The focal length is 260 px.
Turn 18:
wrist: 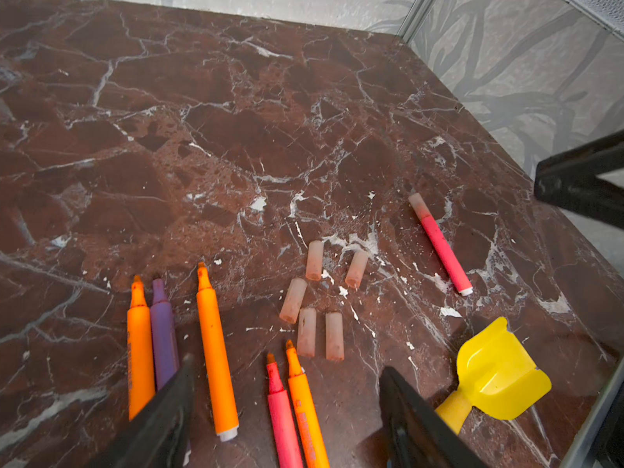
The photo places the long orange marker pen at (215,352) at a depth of 18.8 centimeters.
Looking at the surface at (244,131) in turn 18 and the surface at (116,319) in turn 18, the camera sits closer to the surface at (116,319) in turn 18.
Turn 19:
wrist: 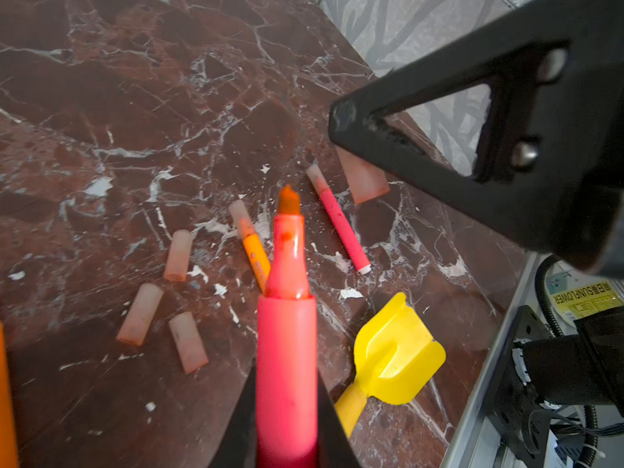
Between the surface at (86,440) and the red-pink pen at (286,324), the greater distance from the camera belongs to the surface at (86,440).
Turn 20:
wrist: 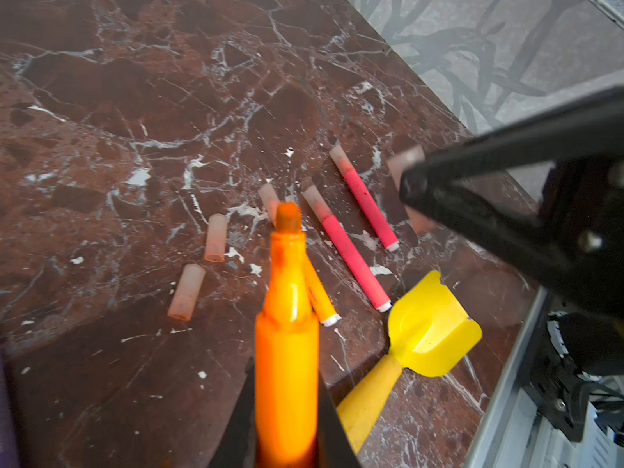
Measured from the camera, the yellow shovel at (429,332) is 26.3 centimeters away.
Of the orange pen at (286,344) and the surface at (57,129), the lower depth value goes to the orange pen at (286,344).
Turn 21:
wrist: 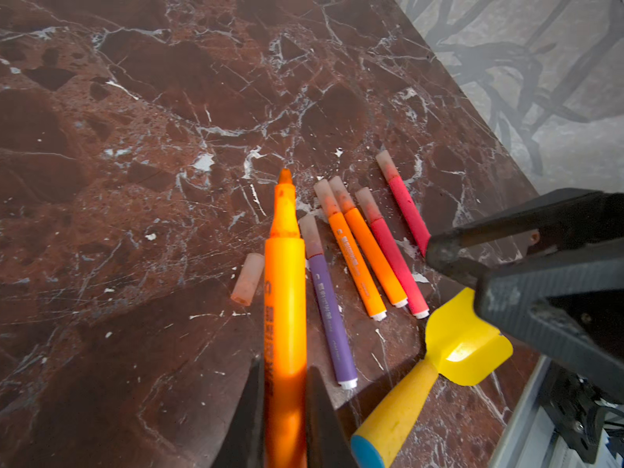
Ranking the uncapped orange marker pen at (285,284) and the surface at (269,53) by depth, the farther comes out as the surface at (269,53).
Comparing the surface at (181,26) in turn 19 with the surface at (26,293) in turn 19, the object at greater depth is the surface at (181,26) in turn 19.
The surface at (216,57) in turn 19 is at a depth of 34.3 centimeters.
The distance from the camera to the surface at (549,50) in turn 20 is 48.7 centimeters.
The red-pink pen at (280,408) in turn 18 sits 18.9 centimeters from the camera.
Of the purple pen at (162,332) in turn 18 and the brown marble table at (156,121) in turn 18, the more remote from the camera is the brown marble table.
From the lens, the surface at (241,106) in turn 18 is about 34.8 centimeters away.
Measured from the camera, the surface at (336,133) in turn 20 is 35.6 centimeters away.
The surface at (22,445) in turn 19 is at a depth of 12.2 centimeters.
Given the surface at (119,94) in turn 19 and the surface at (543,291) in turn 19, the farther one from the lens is the surface at (543,291) in turn 19.
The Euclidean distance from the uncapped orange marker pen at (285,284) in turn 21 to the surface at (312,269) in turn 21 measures 14.4 centimeters.
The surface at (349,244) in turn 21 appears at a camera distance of 25.1 centimeters.
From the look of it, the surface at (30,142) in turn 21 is 16.6 centimeters from the camera.
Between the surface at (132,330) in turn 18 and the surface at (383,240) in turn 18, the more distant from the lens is the surface at (383,240) in turn 18.
